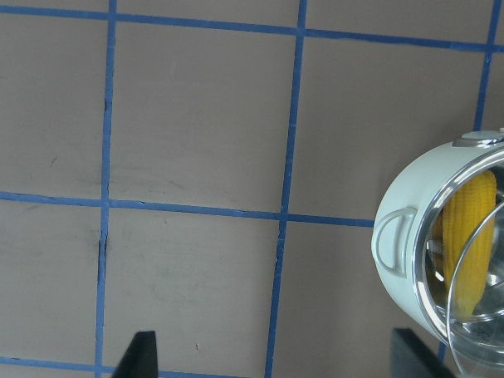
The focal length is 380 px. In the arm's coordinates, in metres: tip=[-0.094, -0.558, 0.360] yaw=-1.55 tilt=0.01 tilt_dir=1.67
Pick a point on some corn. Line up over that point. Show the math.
Corn: at (472, 203)
Spot straight below the gripper: (253, 215)
Offset right in the image ≈ 0.238 m
Offset up in the image ≈ 0.024 m
Image right, in the arm's axes = (cos(yaw), sin(yaw)) = (cos(-1.55), sin(-1.55)) = (0.021, -1.000)
Image up, in the arm's axes = (-sin(yaw), cos(yaw)) = (1.000, 0.021)
Move = offset right × image right + offset up × image up = 0.238 × (0.021, -1.000) + 0.024 × (1.000, 0.021) = (0.029, -0.237) m
New position = tip + move = (-0.094, -0.558) + (0.029, -0.237) = (-0.065, -0.795) m
Distance to move = √(0.029² + (-0.237)²) = 0.239 m
Lined up already (within 0.02 m)? 0.239 ≥ 0.02, so no
